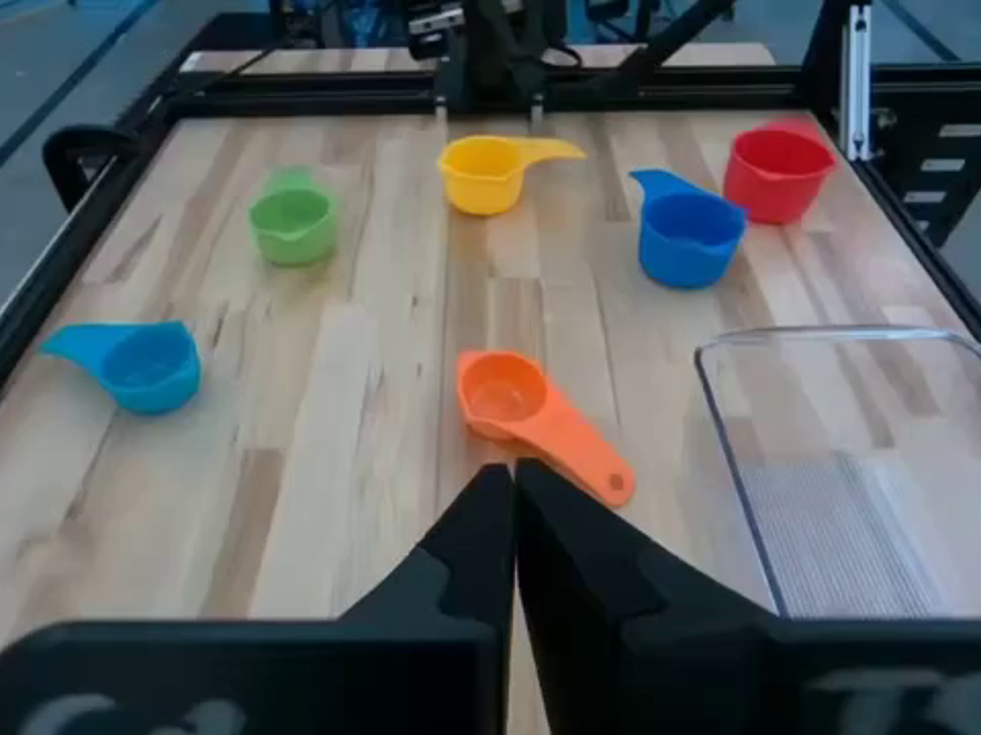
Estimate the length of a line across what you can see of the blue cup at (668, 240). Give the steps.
Real span ≈ 8.5 cm
Edges: (650, 277), (696, 186)
Span in pixels = √((696 − 650)² + (277 − 186)²) = 102 px
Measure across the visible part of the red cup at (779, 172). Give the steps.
Real span ≈ 8.8 cm
Edges: (735, 139), (815, 199)
Span in pixels = √((815 − 735)² + (199 − 139)²) = 100 px
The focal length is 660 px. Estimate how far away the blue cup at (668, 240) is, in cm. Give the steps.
Depth = focal length × real span / span in pixels = 660 × 8.5 / 102 = 55.0 cm
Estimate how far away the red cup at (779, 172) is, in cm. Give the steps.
Depth = focal length × real span / span in pixels = 660 × 8.8 / 100 = 58.1 cm
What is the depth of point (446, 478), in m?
0.420
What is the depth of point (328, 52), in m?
0.875
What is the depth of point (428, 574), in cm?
6.6
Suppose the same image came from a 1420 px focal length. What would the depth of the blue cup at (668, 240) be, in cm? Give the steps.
Depth = focal length × real span / span in pixels = 1420 × 8.5 / 102 = 118.3 cm
